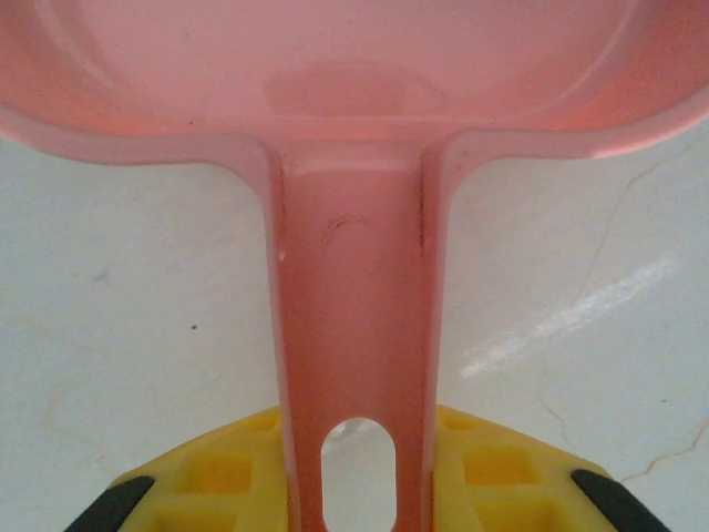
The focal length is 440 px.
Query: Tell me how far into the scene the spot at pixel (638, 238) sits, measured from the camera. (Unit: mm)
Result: The camera is 110 mm from the spot at pixel (638, 238).
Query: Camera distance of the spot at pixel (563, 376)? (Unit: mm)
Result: 115 mm.
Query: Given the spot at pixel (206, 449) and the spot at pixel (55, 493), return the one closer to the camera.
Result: The spot at pixel (206, 449) is closer.
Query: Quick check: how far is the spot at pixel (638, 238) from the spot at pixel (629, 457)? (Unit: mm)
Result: Estimated: 60 mm.
